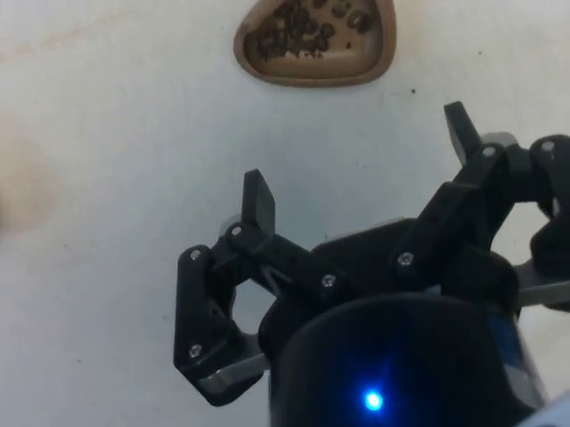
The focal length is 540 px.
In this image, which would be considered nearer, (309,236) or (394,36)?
(394,36)

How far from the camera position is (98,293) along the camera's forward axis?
0.481 metres

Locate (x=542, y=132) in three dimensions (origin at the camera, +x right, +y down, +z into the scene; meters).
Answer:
(0.170, -0.060, 0.363)

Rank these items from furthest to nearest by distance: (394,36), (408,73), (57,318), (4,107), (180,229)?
(57,318), (180,229), (4,107), (408,73), (394,36)

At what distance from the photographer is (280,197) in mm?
409

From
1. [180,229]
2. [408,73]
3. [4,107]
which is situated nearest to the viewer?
[408,73]

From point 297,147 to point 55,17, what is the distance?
0.175 metres

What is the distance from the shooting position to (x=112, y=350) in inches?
20.70

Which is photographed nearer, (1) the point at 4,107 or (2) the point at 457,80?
(2) the point at 457,80

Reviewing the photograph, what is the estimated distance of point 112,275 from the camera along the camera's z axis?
0.468m

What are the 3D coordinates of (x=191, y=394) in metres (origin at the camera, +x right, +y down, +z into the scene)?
(-0.098, 0.176, 0.559)

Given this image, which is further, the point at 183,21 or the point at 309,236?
the point at 309,236

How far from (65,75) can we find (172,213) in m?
0.123

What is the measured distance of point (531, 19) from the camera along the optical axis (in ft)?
1.056

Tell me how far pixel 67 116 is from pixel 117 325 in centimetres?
21.0

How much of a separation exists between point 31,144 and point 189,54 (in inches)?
5.57

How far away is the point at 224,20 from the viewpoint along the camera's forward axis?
0.335m

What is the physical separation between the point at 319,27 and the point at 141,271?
25.3 cm

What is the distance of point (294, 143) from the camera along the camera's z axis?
0.381 metres

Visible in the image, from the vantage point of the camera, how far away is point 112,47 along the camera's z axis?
13.78 inches

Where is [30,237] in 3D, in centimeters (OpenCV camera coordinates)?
(-21.1, 1.2, 44.9)

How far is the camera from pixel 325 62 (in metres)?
0.340

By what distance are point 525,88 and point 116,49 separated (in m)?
0.263
